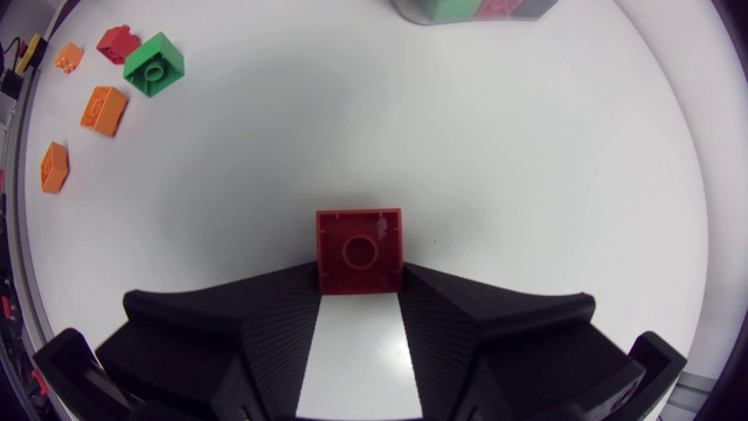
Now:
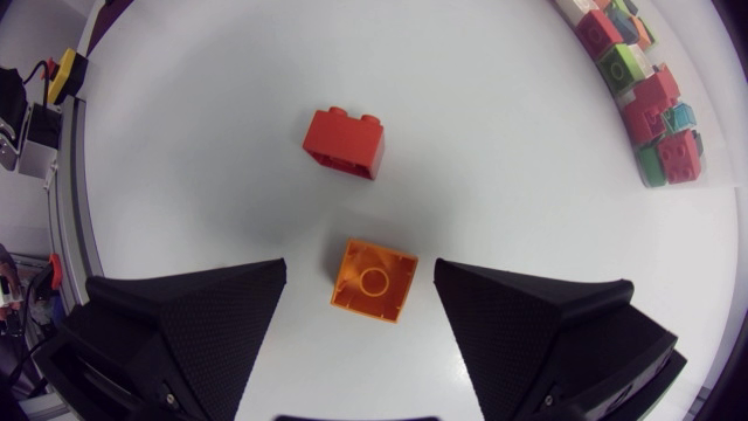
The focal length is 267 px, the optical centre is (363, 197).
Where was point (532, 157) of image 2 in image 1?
[225, 21]
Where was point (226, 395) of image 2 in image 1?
on the gripper
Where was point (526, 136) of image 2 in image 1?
[227, 10]
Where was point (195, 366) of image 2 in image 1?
on the gripper
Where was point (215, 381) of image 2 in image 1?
on the gripper
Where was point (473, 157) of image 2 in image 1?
[182, 34]
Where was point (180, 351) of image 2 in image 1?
on the gripper
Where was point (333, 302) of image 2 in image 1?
[79, 123]
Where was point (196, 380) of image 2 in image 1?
on the gripper
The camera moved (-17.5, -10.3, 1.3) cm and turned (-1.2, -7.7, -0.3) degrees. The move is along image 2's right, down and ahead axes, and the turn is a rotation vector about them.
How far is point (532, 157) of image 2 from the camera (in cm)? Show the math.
Match in image 1: (225, 21)
Lens distortion: too large to triangulate
Depth ~ 13.2 cm
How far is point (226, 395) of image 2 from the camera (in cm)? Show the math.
Match in image 1: it moves with the camera, so can't triangulate
Depth ~ 5.5 cm
